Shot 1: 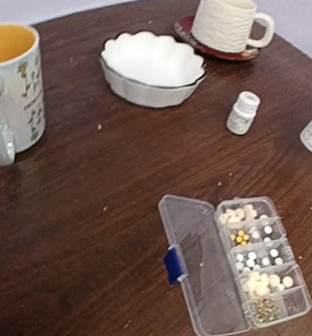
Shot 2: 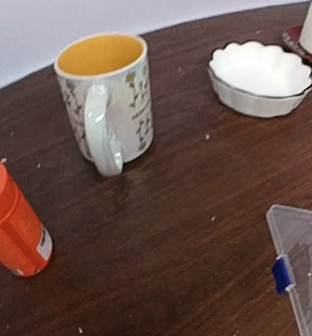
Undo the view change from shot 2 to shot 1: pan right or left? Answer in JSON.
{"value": "left"}
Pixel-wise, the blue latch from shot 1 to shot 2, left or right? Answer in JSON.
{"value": "right"}
